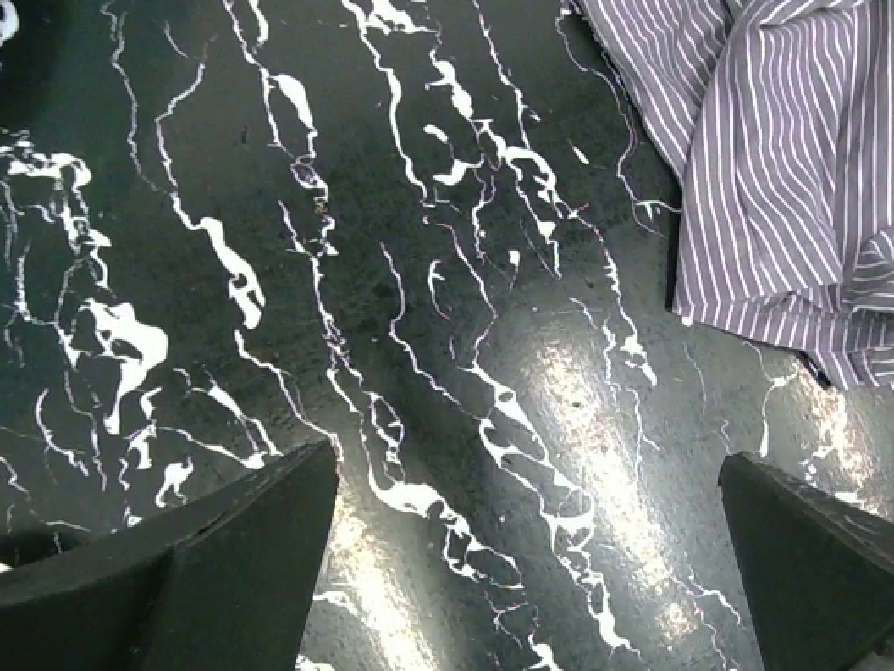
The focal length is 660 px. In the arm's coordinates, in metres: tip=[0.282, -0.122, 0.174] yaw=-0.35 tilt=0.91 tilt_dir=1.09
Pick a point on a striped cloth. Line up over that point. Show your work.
Striped cloth: pixel (772, 77)
Going straight down, the gripper lands at: (479, 432)
Error right in the picture ≈ 0.131 m
Error up in the picture ≈ 0.166 m
Picture right, in the arm's axes = (cos(yaw), sin(yaw)) = (cos(-0.35), sin(-0.35)) = (0.939, -0.343)
Picture up, in the arm's axes = (-sin(yaw), cos(yaw)) = (0.343, 0.939)
Move = error right × picture right + error up × picture up = 0.131 × (0.939, -0.343) + 0.166 × (0.343, 0.939) = (0.180, 0.111) m
Goal = tip + move = (0.282, -0.122) + (0.180, 0.111) = (0.462, -0.011) m
Length of the move = √(0.180² + 0.111²) = 0.211 m
Already lined up (within 0.02 m)? 0.211 ≥ 0.02, so no
